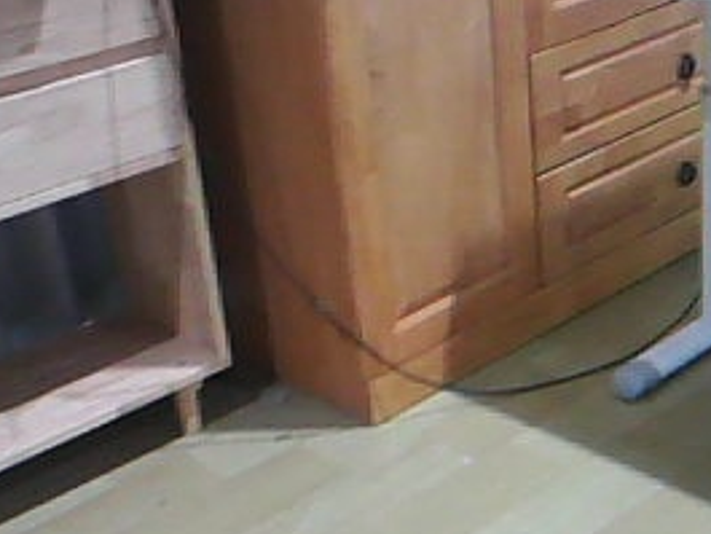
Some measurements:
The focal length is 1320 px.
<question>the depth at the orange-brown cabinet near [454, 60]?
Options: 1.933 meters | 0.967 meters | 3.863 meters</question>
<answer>1.933 meters</answer>
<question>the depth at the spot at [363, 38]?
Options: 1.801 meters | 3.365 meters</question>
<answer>1.801 meters</answer>
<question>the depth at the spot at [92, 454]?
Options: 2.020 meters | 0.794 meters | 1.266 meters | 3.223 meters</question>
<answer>2.020 meters</answer>
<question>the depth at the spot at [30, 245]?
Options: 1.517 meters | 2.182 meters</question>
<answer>2.182 meters</answer>
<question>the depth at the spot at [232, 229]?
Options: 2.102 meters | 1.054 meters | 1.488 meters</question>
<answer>2.102 meters</answer>
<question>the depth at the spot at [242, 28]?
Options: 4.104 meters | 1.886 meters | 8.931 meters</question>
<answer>1.886 meters</answer>
